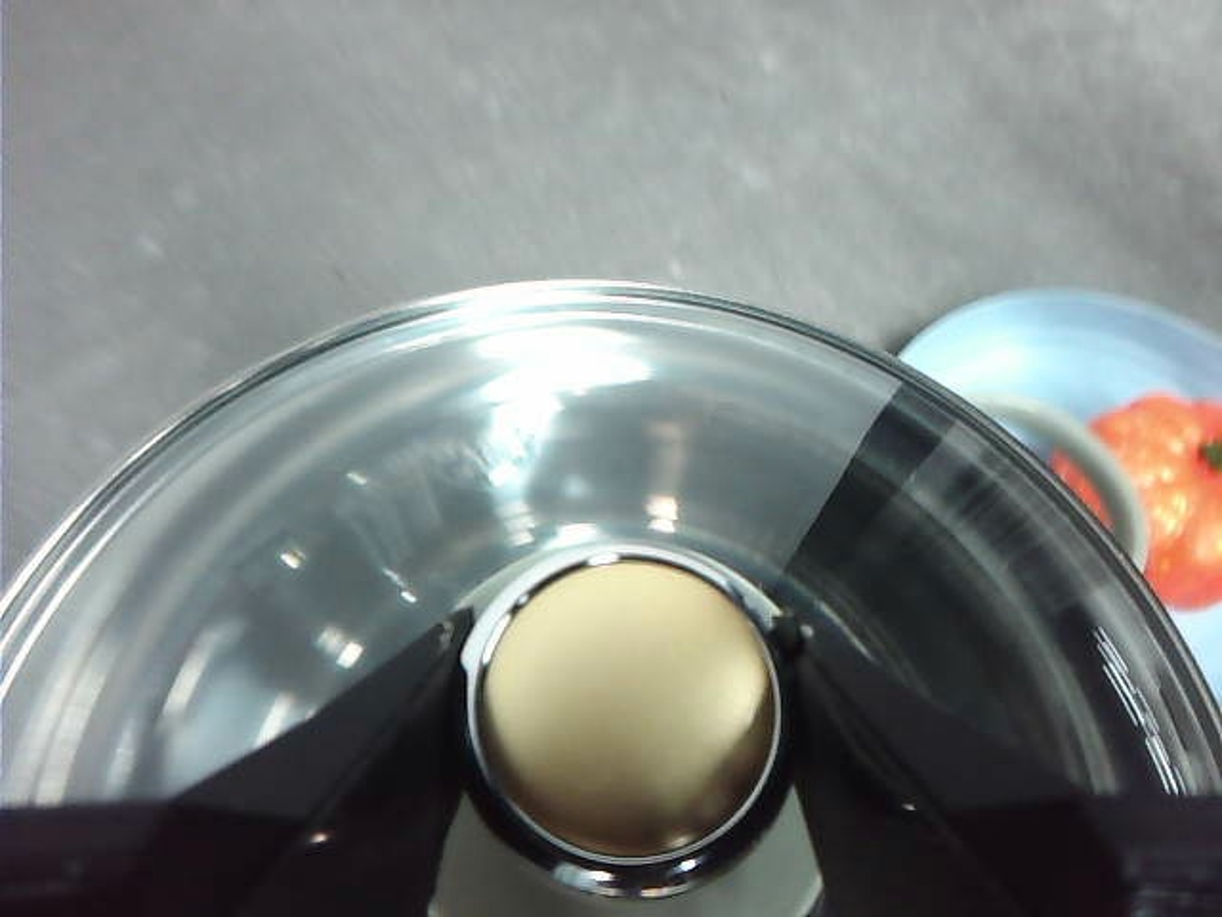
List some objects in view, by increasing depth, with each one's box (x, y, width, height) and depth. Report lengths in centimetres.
1. red tomato: [1052, 394, 170, 215]; 31.0 cm
2. blue plate: [899, 288, 323, 411]; 38.8 cm

